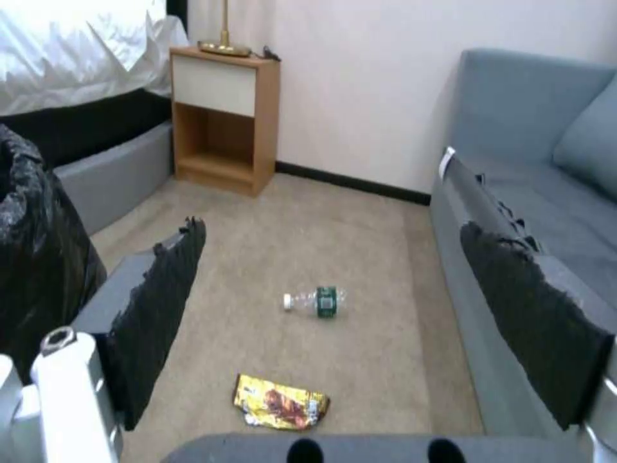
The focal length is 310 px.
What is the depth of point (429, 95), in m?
1.471
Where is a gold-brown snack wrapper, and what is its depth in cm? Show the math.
Location: (281, 402)
Edges: (233, 396), (322, 417)
Size in pixels = sqrt((322 - 233)**2 + (417 - 396)**2) = 91 px
Physical size ~ 18.9 cm
Depth = focal length * physical size / size in pixels = 310 * 18.9 / 91 = 64.4 cm
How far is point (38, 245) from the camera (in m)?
0.255
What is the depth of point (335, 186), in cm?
167.0
